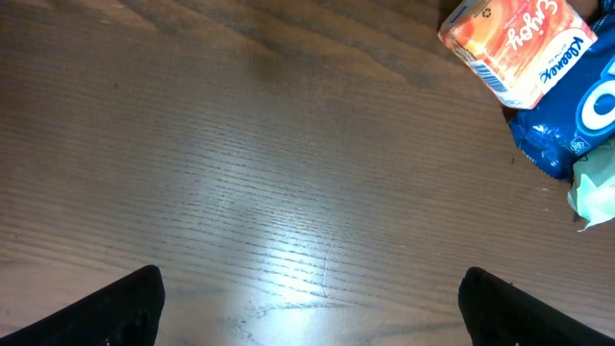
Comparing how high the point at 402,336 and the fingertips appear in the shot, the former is lower.
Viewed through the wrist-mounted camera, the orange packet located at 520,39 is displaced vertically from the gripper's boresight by 0.063 meters up.
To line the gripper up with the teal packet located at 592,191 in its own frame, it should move 0.184 meters right and 0.026 meters down.
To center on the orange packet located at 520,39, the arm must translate right.
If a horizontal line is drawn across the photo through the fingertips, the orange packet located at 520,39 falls above it.
